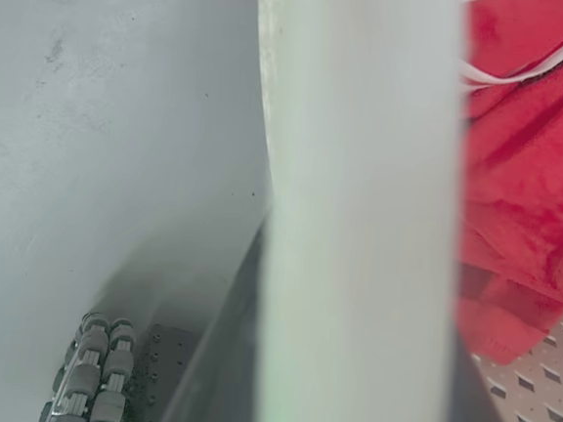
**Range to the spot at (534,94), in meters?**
0.198 m.

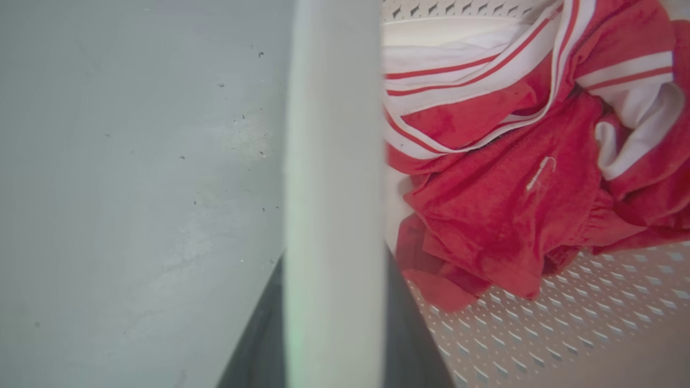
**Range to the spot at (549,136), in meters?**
0.185 m.

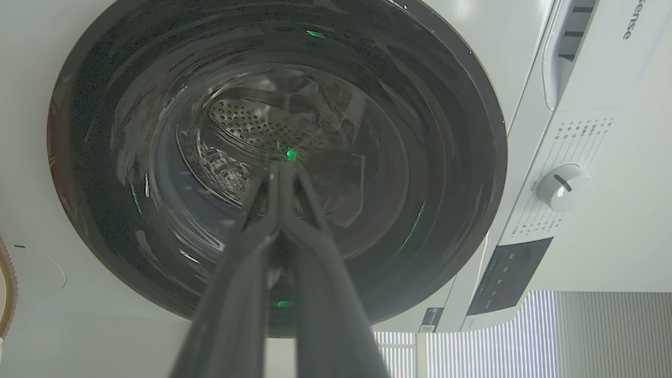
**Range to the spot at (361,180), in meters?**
0.486 m.

